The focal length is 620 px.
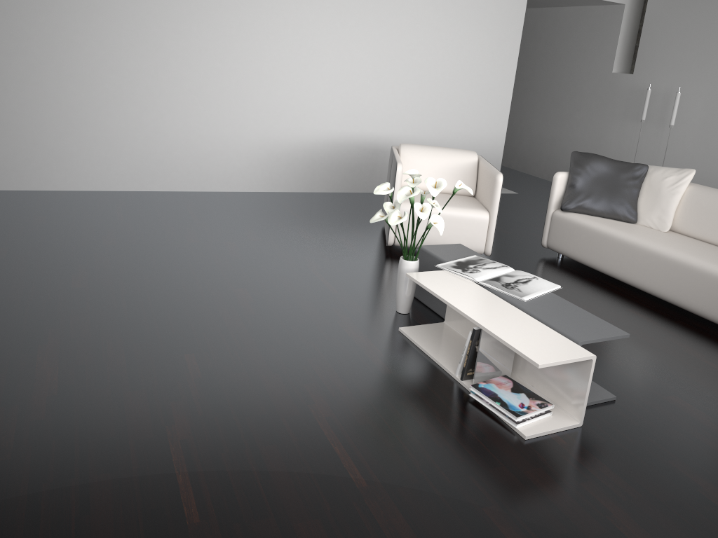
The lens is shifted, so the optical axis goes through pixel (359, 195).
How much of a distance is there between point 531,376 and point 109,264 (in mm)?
2459

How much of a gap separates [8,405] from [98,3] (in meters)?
3.66

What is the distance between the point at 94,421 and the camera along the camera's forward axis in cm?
218

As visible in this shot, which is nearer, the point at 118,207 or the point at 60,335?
the point at 60,335

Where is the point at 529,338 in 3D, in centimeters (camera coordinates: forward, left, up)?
(249, -69, -58)

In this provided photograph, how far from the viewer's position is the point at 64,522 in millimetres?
1725

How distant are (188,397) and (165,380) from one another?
0.53 ft

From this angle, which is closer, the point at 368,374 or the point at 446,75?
the point at 368,374

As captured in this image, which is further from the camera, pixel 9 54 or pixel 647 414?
pixel 9 54

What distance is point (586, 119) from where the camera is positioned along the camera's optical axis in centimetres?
768

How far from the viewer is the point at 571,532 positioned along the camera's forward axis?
6.22ft

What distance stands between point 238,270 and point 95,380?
141 centimetres

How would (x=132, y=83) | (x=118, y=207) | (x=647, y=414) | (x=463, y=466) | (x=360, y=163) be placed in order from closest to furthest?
(x=463, y=466) → (x=647, y=414) → (x=118, y=207) → (x=132, y=83) → (x=360, y=163)

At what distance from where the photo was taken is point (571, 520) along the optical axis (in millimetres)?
1948

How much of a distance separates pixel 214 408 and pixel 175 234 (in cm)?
222

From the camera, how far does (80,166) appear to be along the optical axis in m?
5.19

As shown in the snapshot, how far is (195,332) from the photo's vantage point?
2925mm

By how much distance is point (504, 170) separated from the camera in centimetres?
875

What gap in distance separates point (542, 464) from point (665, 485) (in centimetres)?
42

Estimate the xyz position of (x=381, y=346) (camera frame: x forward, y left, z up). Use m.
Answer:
(2.99, -0.11, -0.73)

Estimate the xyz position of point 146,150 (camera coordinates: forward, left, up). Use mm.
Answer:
(5373, 1846, 390)

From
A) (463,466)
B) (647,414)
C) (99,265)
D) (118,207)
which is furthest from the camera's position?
(118,207)

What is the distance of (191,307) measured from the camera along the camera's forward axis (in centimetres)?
319
